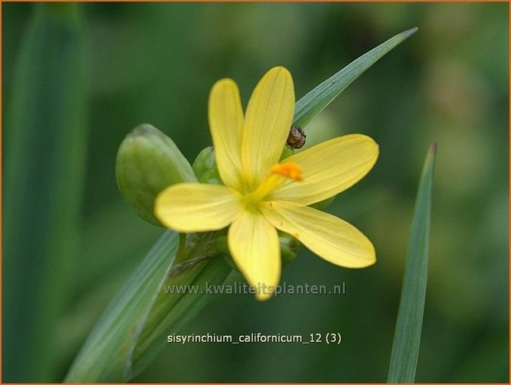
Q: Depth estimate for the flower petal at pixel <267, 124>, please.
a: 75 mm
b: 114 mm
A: b
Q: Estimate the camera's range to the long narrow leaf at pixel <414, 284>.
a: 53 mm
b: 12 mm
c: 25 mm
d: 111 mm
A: d
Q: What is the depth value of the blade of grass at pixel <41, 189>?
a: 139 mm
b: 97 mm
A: a
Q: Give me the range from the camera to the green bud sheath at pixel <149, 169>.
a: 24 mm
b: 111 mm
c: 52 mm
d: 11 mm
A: b
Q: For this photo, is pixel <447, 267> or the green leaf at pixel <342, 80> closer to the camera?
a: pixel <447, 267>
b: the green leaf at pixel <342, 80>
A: b
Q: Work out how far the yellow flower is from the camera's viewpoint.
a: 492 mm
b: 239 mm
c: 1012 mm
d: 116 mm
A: d
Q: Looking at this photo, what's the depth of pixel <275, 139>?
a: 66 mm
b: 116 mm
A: b
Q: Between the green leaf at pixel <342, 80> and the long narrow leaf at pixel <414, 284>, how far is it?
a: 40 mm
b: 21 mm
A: b
